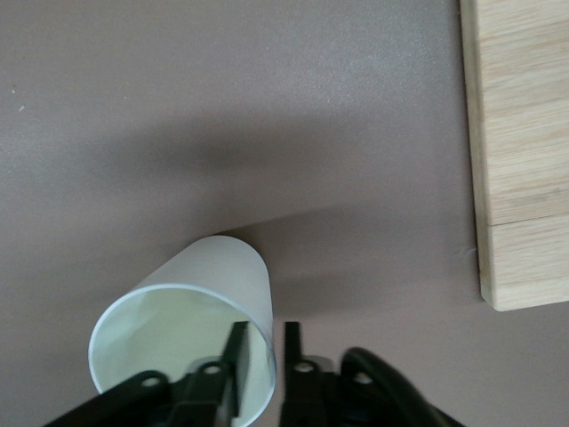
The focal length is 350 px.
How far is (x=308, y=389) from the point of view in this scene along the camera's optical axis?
0.104 metres

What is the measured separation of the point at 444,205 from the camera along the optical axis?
0.196 metres

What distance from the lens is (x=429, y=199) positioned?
0.196 metres

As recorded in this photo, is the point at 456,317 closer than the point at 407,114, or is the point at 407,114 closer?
the point at 407,114

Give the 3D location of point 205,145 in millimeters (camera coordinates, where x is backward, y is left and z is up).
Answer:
(-192, 45, 39)

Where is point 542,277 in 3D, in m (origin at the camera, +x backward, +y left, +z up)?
(-0.190, -0.143, -0.035)

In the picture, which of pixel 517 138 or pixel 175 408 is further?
pixel 517 138

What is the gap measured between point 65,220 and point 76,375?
116 mm

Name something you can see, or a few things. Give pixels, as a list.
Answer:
- cup (200, 294)

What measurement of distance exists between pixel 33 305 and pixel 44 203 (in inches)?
2.89

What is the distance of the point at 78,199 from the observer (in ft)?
0.667

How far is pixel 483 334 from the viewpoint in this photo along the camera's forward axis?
22.0cm

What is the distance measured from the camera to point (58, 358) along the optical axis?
23.7 centimetres

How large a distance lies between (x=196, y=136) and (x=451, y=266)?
16.8 centimetres

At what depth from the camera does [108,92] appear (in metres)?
0.185

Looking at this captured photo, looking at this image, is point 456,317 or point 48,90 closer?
point 48,90

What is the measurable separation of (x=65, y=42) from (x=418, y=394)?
225 millimetres

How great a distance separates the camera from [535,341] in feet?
0.722
